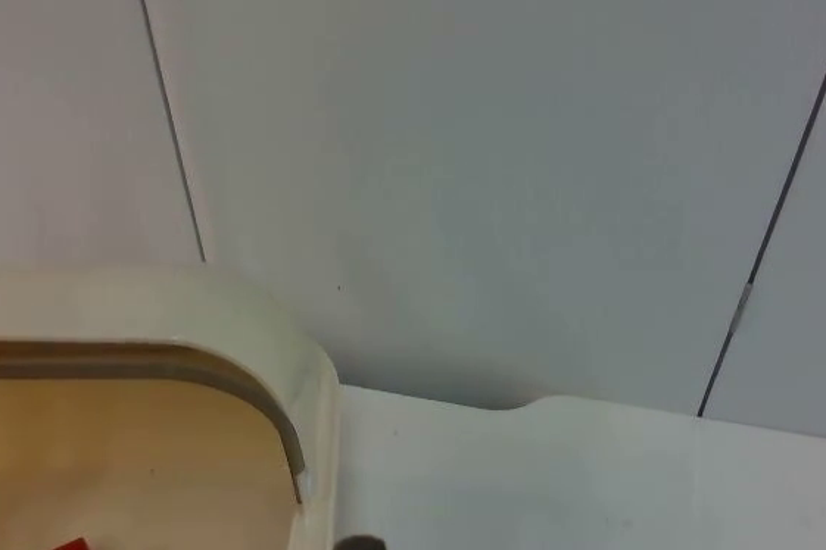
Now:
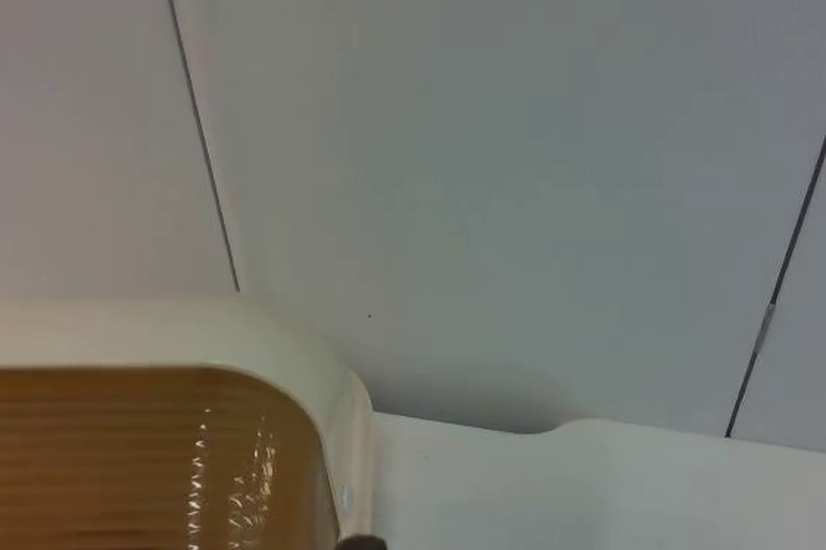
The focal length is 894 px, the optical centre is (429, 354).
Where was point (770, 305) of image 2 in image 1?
[747, 285]
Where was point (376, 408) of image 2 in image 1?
[343, 381]
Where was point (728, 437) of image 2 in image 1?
[701, 416]
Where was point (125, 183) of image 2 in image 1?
[84, 142]
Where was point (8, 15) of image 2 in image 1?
out of view
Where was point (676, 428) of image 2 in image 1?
[648, 406]
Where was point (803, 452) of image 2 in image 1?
[773, 432]
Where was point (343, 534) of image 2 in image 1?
[307, 515]
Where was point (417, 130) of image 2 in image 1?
[391, 95]
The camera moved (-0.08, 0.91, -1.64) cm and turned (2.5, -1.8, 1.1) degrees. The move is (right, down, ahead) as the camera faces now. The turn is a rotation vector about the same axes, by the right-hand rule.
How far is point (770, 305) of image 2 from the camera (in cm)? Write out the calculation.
In image 1: (747, 285)
Lens distortion: small
With the camera's turn undone = (747, 285) rotated by (-2.5, 1.8, -1.1) degrees = (777, 317)
Disparity in y = 317 − 305 = 12 px
Pixels from centre = 317 − 354 = -37 px
Depth = (focal length × move down − pixels from centre × move ahead) ÷ disparity = (894 × 0.91 − (-37) × (-1.64)) ÷ 12 = (813.54 − 60.68) ÷ 12 = 752.86 ÷ 12 = 62.7 cm
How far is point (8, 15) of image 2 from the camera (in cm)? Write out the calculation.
In image 1: out of view, so can't triangulate
Estimated depth ≈ 58.3 cm
